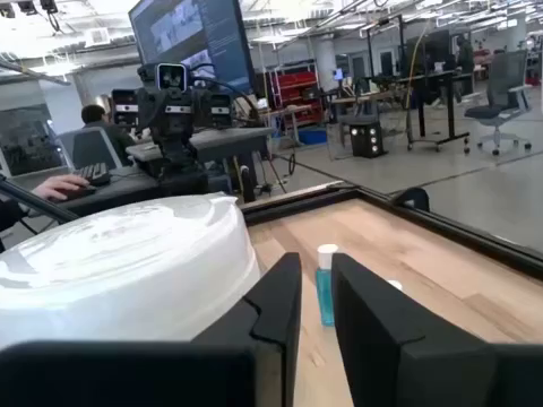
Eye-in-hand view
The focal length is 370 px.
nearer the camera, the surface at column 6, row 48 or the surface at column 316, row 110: surface at column 6, row 48
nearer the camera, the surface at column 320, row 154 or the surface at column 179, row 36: surface at column 179, row 36
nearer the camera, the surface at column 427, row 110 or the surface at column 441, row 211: surface at column 441, row 211
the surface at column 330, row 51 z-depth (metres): 5.50
